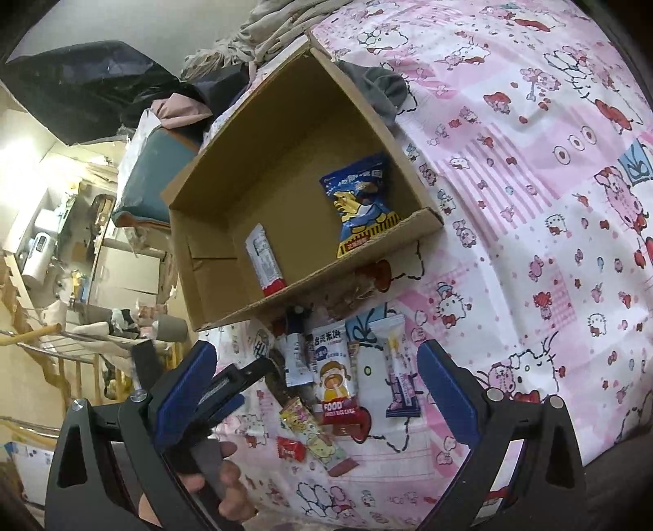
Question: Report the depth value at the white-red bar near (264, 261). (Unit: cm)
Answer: roughly 31.5 centimeters

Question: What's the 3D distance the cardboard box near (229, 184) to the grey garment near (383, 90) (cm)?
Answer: roughly 23.6 centimeters

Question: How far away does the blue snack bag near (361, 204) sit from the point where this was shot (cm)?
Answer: roughly 21.0 centimeters

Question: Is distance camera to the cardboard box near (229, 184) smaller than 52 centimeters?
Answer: yes

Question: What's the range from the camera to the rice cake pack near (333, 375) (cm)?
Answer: roughly 21.4 centimeters

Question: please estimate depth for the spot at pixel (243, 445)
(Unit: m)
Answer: roughly 0.296 meters

